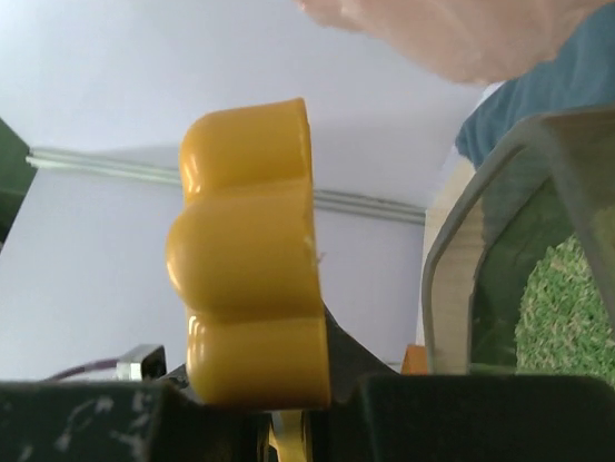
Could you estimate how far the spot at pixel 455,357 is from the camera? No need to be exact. The spot at pixel 455,357 sits 346 mm from the camera.
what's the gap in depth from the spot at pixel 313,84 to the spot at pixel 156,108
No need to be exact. The depth of the spot at pixel 156,108 exceeds that of the spot at pixel 313,84 by 117 mm.
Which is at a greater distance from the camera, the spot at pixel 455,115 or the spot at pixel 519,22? For the spot at pixel 455,115 versus the spot at pixel 519,22, the deeper object is the spot at pixel 455,115.
